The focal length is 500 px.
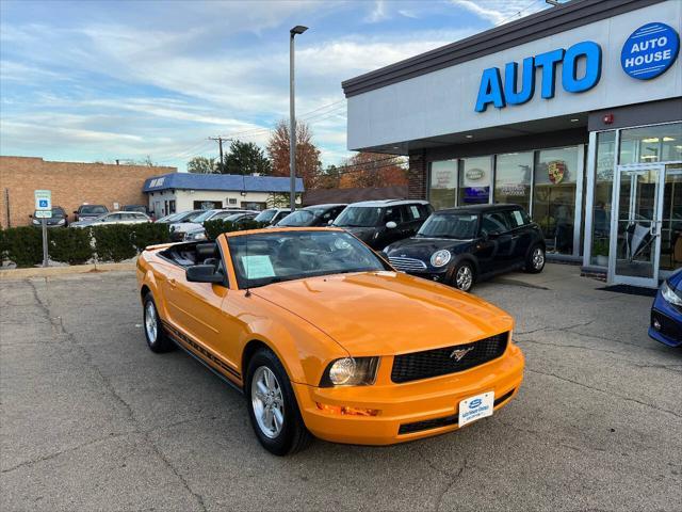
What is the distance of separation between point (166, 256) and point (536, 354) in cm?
443

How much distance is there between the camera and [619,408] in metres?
4.05

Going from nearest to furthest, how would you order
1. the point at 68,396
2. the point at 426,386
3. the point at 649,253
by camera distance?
the point at 426,386
the point at 68,396
the point at 649,253

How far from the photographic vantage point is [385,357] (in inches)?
112

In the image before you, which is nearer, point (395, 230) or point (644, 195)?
point (644, 195)

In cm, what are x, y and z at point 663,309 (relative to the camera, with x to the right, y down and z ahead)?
(347, 58, 535)

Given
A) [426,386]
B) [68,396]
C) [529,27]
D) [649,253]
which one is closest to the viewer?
[426,386]

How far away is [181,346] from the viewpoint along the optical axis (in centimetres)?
493

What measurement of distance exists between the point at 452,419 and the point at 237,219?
1931cm

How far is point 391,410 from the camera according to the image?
2.76 m

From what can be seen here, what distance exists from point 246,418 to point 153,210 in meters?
42.2

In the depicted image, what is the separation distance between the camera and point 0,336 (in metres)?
6.69

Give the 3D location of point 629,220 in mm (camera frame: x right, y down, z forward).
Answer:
(5683, -704, 9797)

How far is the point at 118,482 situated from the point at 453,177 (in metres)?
14.7

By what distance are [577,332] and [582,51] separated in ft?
22.6

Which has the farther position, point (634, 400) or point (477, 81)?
point (477, 81)

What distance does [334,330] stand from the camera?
302cm

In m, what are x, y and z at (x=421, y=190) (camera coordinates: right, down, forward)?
(2.80, -2.28, 17.27)

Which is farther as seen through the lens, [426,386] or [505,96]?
[505,96]

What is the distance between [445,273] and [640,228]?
4268 mm

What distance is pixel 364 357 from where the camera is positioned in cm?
286

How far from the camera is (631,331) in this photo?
6418mm

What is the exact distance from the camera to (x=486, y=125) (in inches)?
501
